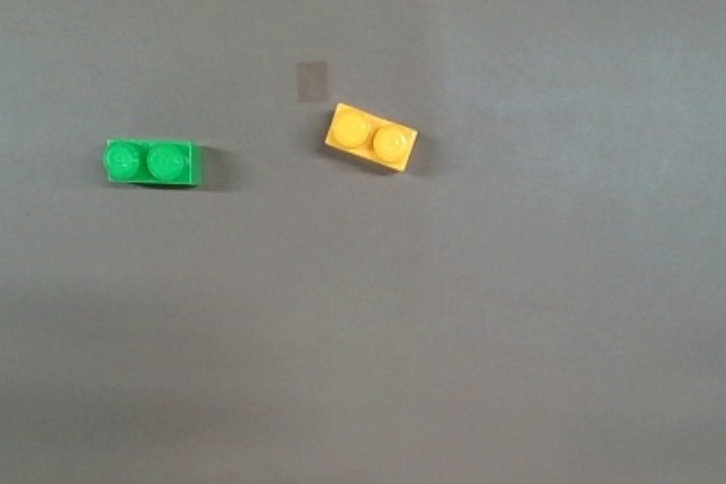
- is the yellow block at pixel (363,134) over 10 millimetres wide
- yes
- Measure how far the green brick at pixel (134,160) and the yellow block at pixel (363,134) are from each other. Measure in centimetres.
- Close to 16.7 centimetres.
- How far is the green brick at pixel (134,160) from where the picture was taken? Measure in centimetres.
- 48.8 centimetres, roughly.
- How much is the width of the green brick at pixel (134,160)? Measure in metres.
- Around 0.031 metres, I'd say.
